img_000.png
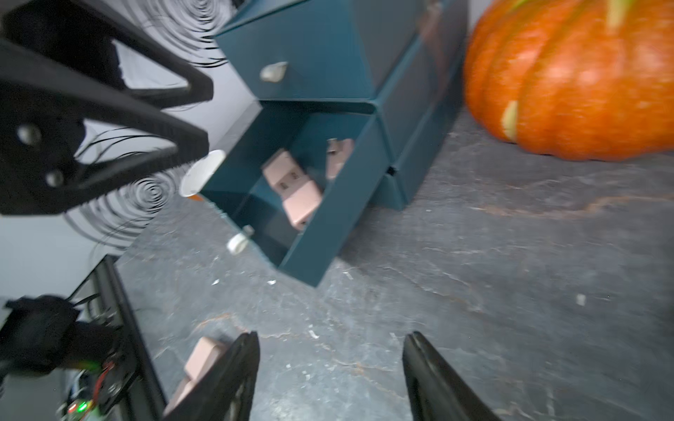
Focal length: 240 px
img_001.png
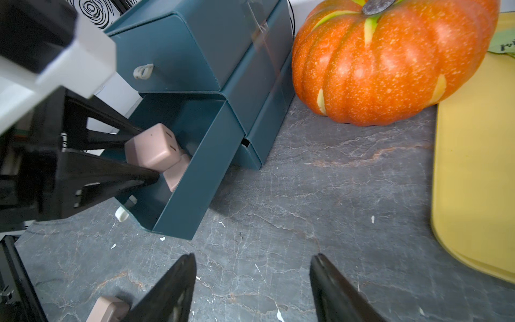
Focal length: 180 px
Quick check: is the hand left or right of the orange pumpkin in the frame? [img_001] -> Left.
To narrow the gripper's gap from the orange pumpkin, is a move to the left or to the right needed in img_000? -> Right.
